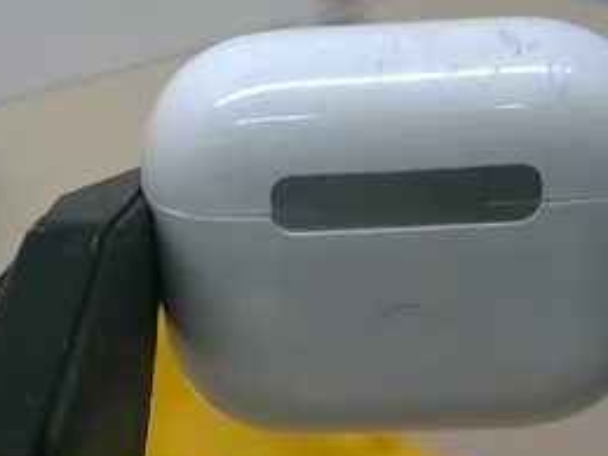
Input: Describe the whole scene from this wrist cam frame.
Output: A glossy white rounded case with a grey hinge strip fills most of the view, very close to the camera. A black gripper finger is at the left, against the case's side. Behind it there's something bright yellow at the bottom and a blurry beige and grey background.
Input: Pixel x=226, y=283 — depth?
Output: That's 8.8 centimeters.
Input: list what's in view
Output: white case, black gripper finger, yellow surface or object, blurry pale background
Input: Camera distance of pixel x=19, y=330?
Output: Depth: 6.9 centimeters.
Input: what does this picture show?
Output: A close-up of a white earbud-style case, seen from its hinge side, next to a black gripper finger.
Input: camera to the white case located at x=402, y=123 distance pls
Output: About 8.2 centimeters from the camera.
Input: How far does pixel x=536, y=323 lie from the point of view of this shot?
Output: About 8.9 centimeters.
